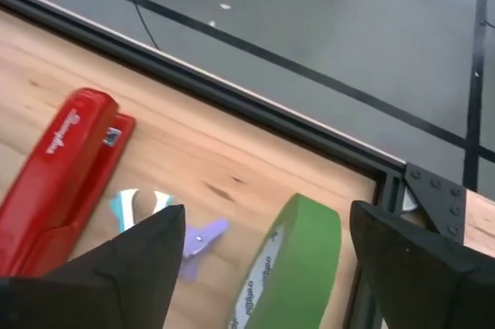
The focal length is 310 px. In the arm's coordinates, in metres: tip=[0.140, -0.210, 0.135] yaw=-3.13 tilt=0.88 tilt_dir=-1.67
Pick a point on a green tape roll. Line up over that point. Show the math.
Green tape roll: pixel (290, 264)
Spot straight below the gripper: (228, 278)
Offset right in the image ≈ 0.017 m
Offset up in the image ≈ -0.010 m, ignoring height (the point only appears above the landing spot because of the viewpoint)
Image right, in the arm's axes = (cos(yaw), sin(yaw)) = (cos(-3.13), sin(-3.13)) = (-1.000, -0.012)
Image up, in the arm's axes = (-sin(yaw), cos(yaw)) = (0.012, -1.000)
Move = offset right × image right + offset up × image up = 0.017 × (-1.000, -0.012) + (-0.010) × (0.012, -1.000) = (-0.017, 0.010) m
Target = tip + move = (0.140, -0.210) + (-0.017, 0.010) = (0.123, -0.200) m
Length of the move = √((-0.017)² + 0.010²) = 0.01972 m
Already lined up (within 0.02 m)? 0.01972 < 0.02, so yes
